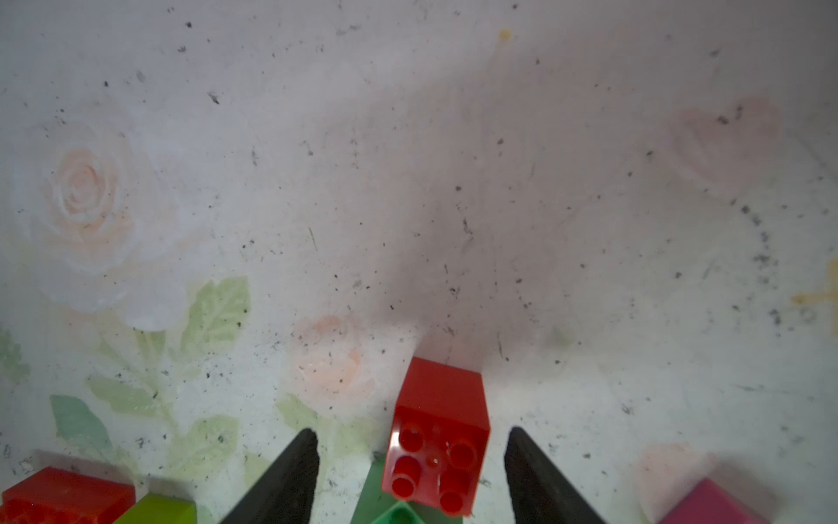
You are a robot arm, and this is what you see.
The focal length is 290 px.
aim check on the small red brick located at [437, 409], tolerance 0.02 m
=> yes
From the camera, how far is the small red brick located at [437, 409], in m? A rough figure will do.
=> The camera is 0.10 m from the small red brick located at [437, 409].
